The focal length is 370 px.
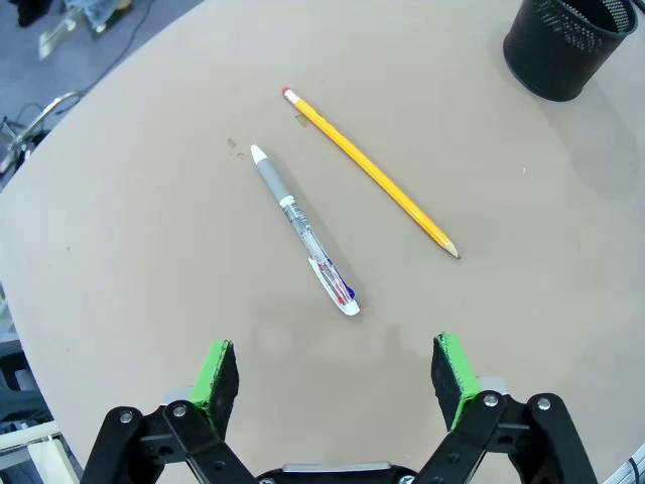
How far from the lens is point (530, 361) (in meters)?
0.22

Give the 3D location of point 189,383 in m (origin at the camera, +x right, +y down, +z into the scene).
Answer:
(-0.101, 0.105, 0.255)

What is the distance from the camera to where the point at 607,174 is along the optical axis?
22.3 centimetres

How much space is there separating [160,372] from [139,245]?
0.10 metres

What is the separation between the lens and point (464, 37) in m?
0.25

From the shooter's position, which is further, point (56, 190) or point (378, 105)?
point (56, 190)

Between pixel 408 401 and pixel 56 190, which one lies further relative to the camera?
pixel 56 190

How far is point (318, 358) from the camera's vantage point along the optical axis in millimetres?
242

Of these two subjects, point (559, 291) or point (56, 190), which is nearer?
point (559, 291)

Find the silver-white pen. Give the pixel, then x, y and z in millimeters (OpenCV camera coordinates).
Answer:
[303,230], at (-12, -11, 247)

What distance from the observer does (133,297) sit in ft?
0.88

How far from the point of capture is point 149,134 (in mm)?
285

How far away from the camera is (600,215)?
8.69 inches

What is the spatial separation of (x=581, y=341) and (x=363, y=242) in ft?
0.59

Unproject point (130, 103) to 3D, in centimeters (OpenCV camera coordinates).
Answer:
(-18.0, -13.5, 29.3)

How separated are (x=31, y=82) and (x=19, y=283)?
78.11 inches

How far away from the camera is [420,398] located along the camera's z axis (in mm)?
228

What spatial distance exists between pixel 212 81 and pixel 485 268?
263 mm
